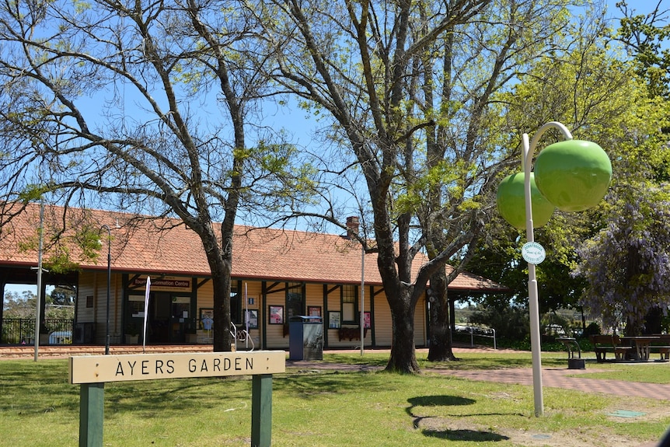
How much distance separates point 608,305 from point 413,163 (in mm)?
13774

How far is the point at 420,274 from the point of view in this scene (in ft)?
50.1

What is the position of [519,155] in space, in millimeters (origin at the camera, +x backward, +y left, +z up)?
(-13578, -3803, 1393)

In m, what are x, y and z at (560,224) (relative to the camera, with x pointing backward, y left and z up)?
(-16.48, -5.65, -0.02)

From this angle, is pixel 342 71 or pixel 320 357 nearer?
pixel 342 71

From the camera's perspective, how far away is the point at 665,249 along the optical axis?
2403 centimetres

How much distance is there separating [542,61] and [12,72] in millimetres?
11155

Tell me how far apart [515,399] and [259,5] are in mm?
8910

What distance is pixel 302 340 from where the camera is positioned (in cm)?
1994

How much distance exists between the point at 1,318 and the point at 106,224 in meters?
7.91

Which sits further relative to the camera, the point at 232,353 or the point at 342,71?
the point at 342,71

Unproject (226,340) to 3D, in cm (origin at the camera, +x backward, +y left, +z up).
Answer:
(-1398, 230, -247)

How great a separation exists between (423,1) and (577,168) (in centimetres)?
927

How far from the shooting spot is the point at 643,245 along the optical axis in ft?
78.4

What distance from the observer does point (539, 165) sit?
7133mm

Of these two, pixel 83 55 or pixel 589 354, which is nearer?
pixel 83 55

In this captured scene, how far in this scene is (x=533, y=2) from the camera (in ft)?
47.3

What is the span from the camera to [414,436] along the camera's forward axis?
307 inches

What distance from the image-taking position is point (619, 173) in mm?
16312

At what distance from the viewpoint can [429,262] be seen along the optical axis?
15086 mm

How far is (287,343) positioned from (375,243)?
14162 millimetres

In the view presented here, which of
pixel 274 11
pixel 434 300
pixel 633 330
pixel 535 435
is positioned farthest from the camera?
pixel 633 330

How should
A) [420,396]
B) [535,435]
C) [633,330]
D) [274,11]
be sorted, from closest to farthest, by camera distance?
1. [535,435]
2. [420,396]
3. [274,11]
4. [633,330]
